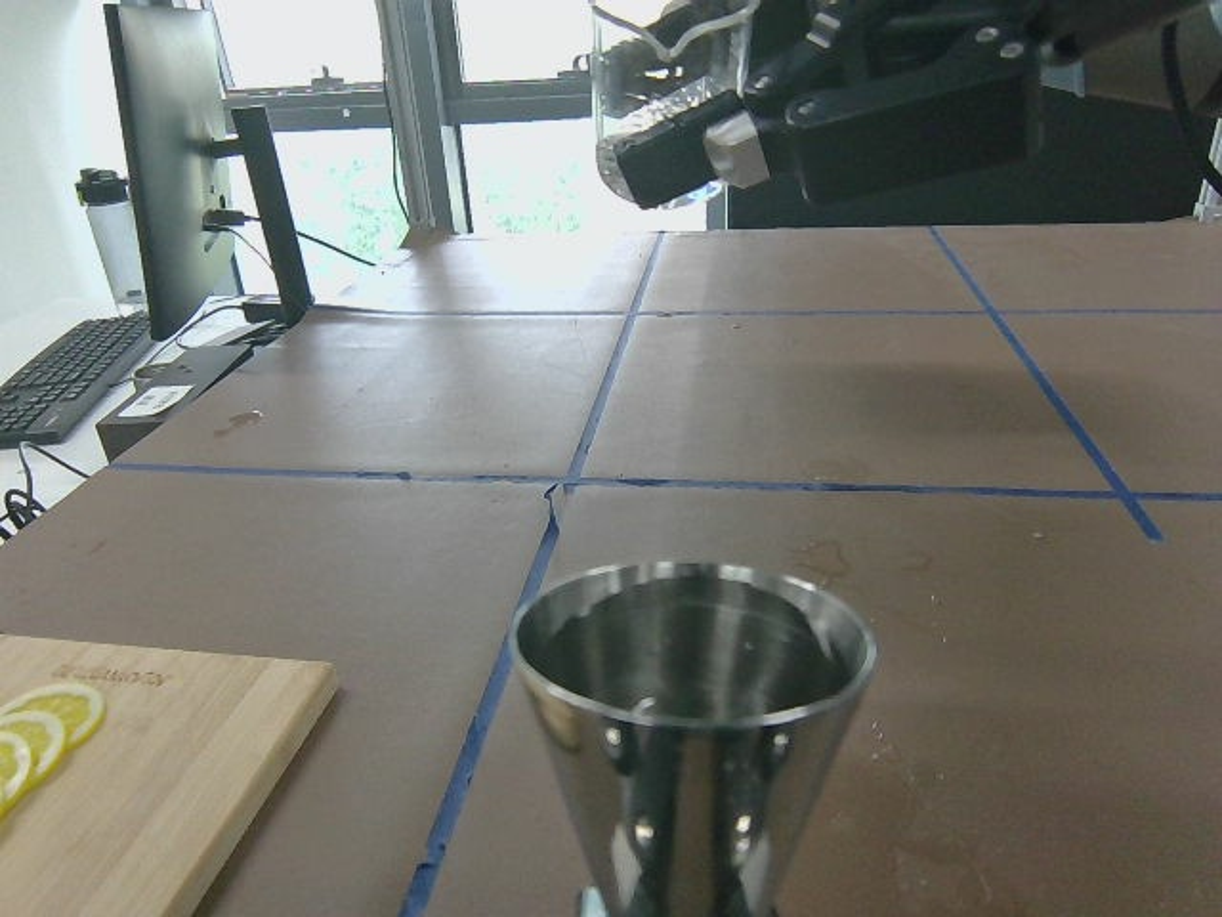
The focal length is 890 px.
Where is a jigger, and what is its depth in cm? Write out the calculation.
Position in the image: (711, 734)
Edges: (547, 739), (841, 739)
Size in pixels = 841 - 547 = 294 px
True size ~ 5.4 cm
Depth = focal length * true size / size in pixels = 890 * 5.4 / 294 = 16.3 cm
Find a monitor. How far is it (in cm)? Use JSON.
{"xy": [180, 148], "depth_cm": 97.9}
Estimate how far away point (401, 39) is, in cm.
128.4
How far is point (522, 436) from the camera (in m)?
0.762
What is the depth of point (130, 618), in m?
0.559
